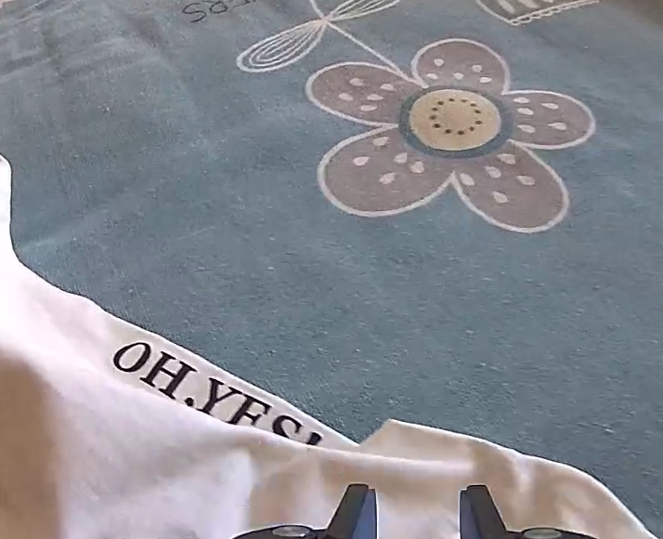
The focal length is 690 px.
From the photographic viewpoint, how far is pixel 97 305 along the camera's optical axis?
0.288 m

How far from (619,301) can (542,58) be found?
0.209 meters

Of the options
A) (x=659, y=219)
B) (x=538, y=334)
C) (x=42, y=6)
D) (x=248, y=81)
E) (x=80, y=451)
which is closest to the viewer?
(x=80, y=451)

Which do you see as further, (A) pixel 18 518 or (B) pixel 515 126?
(B) pixel 515 126

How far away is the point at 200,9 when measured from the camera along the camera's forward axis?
483 mm

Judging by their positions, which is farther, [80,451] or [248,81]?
[248,81]

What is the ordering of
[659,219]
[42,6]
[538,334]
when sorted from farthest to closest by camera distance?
[42,6], [659,219], [538,334]

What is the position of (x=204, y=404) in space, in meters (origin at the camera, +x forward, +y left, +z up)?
(0.244, 0.046, -0.048)

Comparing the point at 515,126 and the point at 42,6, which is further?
the point at 42,6

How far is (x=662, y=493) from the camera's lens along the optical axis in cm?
21.5

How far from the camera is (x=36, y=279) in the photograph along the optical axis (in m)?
0.297

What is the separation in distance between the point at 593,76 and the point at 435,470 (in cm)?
30.0

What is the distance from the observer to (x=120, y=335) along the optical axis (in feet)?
0.895

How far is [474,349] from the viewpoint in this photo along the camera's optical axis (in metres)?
0.265

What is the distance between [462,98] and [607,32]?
0.515 feet

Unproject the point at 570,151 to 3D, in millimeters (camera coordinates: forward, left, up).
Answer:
(354, -126, 65)

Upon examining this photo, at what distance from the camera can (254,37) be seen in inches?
17.55

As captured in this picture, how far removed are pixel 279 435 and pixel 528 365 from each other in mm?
100

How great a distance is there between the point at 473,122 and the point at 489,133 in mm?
13

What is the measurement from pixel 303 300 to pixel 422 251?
2.32 inches

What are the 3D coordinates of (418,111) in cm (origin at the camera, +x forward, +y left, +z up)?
(38.0, -4.7, 8.9)

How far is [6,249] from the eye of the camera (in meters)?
0.300

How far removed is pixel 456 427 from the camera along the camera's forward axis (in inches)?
9.50
